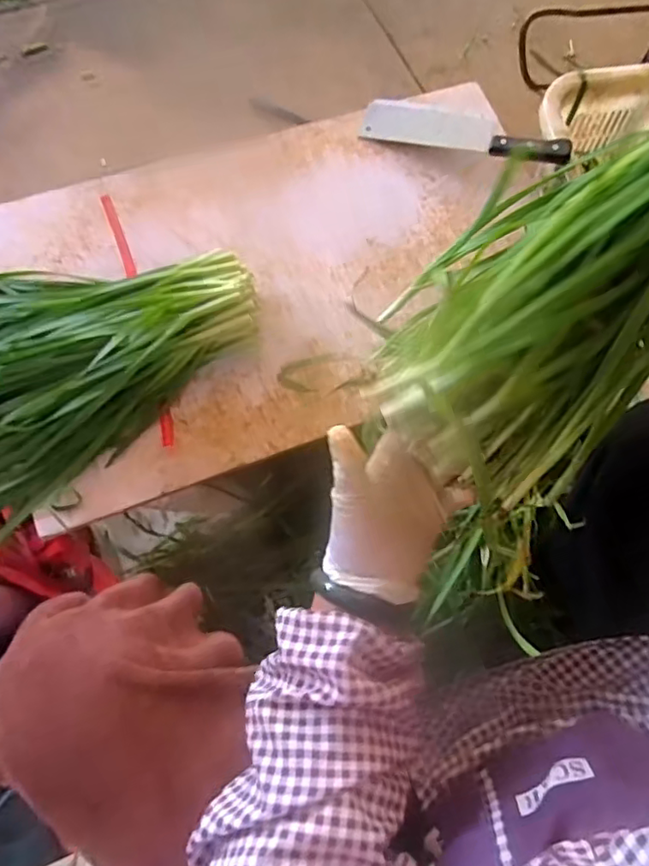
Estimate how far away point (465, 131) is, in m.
0.740
